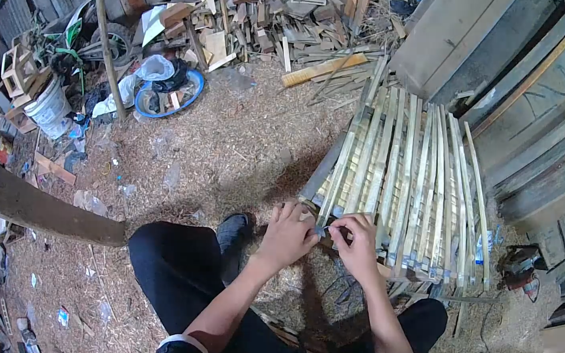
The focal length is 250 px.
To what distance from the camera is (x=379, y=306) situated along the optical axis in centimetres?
36.6

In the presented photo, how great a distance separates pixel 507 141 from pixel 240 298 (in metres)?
1.172

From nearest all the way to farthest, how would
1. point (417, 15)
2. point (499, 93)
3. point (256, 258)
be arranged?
point (256, 258) < point (499, 93) < point (417, 15)

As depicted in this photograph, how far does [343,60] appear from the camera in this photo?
116.9 centimetres

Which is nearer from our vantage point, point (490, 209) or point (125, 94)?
point (490, 209)

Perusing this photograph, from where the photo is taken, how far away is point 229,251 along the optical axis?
74.9 cm

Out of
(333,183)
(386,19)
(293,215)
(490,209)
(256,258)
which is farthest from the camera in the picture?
(386,19)

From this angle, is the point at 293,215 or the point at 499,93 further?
the point at 499,93

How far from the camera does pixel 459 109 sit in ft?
2.970

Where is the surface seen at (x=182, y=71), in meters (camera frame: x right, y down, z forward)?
(-0.552, -0.564, 1.170)

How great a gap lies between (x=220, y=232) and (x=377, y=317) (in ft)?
1.948

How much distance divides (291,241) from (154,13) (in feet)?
5.255

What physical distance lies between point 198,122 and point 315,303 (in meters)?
0.931

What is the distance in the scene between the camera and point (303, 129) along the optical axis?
1.042 meters

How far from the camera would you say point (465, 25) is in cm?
72.1

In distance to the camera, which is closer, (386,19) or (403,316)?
(403,316)

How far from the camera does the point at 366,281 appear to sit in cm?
38.9

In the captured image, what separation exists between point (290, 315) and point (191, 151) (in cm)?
77.5

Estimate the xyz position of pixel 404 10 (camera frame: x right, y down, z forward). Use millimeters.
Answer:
(704, -1024, 1107)

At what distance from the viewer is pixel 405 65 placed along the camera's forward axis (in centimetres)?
110.2

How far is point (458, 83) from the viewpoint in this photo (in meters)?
0.870

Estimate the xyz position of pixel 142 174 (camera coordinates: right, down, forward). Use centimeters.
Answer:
(-63.6, -1.1, 98.8)

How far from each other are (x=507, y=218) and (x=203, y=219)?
53.52 inches
